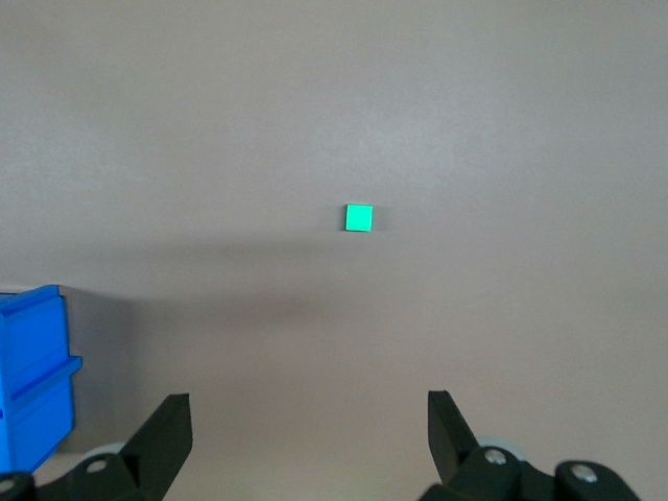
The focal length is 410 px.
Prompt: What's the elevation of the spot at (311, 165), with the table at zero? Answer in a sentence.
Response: Relative to the table, the height of the spot at (311, 165) is 0.0 cm.

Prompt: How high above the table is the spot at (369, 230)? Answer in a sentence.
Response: Measured up from the table, the spot at (369, 230) is at 3.0 cm.

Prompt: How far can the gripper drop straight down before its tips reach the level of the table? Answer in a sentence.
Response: The tool tip's height over the table is 44.3 cm.

